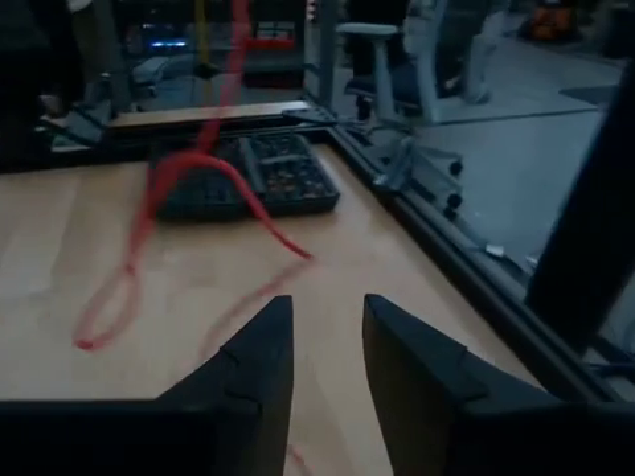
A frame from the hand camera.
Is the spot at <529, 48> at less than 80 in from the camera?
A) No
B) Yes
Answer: A
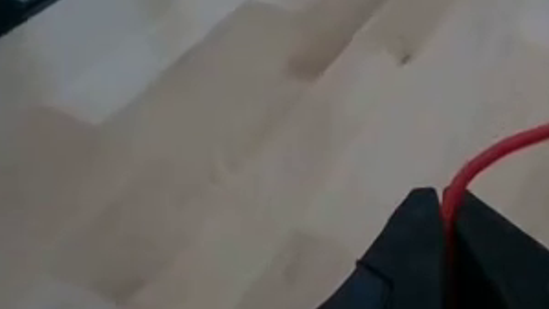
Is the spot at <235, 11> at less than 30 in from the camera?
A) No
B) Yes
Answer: B
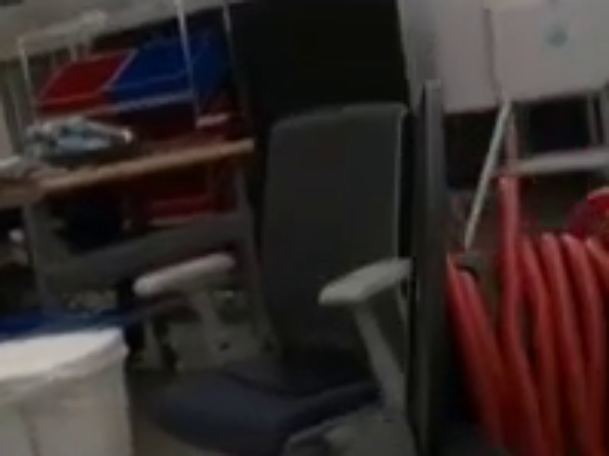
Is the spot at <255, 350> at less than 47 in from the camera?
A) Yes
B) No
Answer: B
